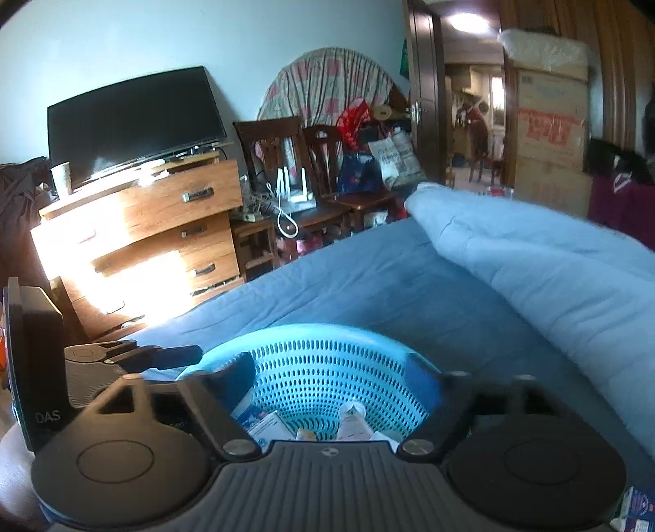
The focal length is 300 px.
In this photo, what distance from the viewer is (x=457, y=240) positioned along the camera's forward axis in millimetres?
774

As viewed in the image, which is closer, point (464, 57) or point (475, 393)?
point (475, 393)

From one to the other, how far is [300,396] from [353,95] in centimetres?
210.2

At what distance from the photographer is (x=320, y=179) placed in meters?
1.93

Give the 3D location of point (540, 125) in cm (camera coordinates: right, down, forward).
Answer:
(105.9, -80.4, 112.4)

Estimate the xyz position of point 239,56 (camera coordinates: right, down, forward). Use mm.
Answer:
(-535, -1320, 1344)

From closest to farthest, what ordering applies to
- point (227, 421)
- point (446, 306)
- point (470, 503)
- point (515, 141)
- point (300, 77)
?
1. point (470, 503)
2. point (227, 421)
3. point (446, 306)
4. point (515, 141)
5. point (300, 77)

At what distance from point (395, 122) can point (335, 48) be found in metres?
0.71

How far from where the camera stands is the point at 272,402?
0.45m

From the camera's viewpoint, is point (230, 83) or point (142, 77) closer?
point (142, 77)

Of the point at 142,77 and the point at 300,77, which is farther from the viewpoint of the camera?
the point at 300,77

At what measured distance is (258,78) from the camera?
1473 mm

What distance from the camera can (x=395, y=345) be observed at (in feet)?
1.35

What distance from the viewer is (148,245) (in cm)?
108.7

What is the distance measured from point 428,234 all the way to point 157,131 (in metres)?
1.28

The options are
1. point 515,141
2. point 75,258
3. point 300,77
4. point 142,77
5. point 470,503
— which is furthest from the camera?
point 300,77

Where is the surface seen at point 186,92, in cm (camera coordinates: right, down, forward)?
(-74.5, -97.6, 120.0)

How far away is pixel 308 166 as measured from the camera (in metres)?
1.81

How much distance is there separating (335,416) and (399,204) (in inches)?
69.01

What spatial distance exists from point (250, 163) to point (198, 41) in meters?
0.84

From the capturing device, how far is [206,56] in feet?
4.05

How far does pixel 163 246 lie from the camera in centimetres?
112.8

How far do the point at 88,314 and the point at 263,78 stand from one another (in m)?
1.58
